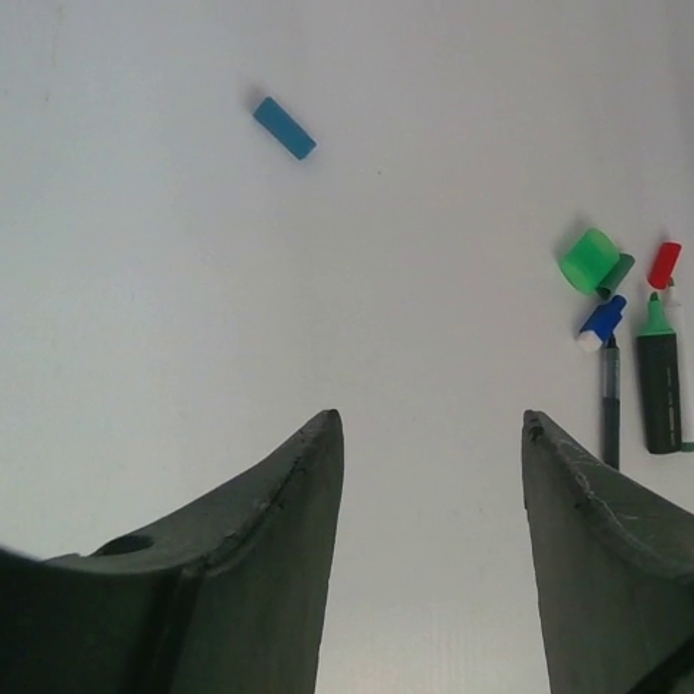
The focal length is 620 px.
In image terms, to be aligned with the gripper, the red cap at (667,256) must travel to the left.
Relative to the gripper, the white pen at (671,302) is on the right.
